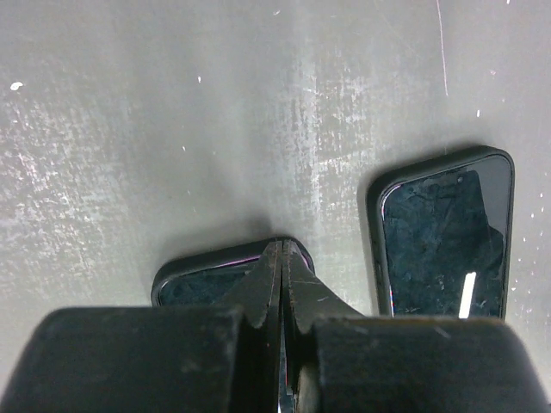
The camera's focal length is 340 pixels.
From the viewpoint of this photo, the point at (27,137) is 12 centimetres away.
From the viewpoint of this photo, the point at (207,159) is 14 centimetres away.
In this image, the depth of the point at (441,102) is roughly 16 centimetres.
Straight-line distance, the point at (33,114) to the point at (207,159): 6 centimetres.
